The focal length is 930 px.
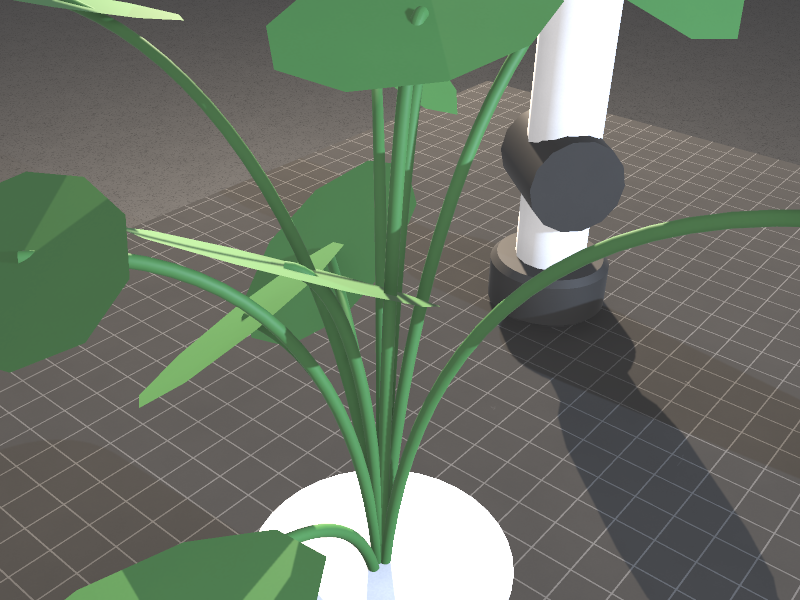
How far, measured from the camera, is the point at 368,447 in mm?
292

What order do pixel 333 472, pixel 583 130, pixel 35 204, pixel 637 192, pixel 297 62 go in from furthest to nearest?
pixel 637 192
pixel 583 130
pixel 333 472
pixel 35 204
pixel 297 62

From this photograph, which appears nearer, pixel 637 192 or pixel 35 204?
pixel 35 204

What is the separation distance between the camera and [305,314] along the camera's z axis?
37.1 cm

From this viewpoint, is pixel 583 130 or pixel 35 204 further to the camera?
pixel 583 130

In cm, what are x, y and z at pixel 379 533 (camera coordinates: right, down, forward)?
(-0.7, 7.8, 31.1)

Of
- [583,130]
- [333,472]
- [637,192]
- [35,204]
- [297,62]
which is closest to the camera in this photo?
[297,62]

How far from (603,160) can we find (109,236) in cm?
37.6

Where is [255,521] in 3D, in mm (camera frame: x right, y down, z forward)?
(-69, 106, 446)

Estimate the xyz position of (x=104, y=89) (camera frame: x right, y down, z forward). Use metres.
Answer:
(-1.070, -0.762, 3.365)

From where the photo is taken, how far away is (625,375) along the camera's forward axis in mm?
553

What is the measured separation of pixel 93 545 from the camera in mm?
431

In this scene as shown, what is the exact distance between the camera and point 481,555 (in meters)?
0.323

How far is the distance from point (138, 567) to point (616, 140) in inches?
28.32

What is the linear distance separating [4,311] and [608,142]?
726 millimetres

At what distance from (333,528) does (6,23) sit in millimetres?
4340

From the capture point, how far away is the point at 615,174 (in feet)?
1.799

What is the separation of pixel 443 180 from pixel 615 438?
0.342 meters

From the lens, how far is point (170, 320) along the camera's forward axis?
59.4 centimetres

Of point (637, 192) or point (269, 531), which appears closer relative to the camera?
point (269, 531)

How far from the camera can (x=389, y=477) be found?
0.301 m

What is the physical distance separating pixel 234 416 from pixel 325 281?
0.910 feet

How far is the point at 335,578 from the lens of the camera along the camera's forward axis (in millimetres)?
313
